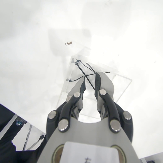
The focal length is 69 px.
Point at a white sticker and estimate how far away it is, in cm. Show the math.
Location: (90, 152)
Edges: (62, 152), (118, 152)
Size in pixels = 118 - 62 = 56 px
Actual size ≈ 3.5 cm
Depth = focal length · actual size / size in pixels = 69 · 3.5 / 56 = 4.3 cm
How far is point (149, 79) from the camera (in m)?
0.153
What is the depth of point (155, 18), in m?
0.111
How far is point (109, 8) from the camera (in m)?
0.104
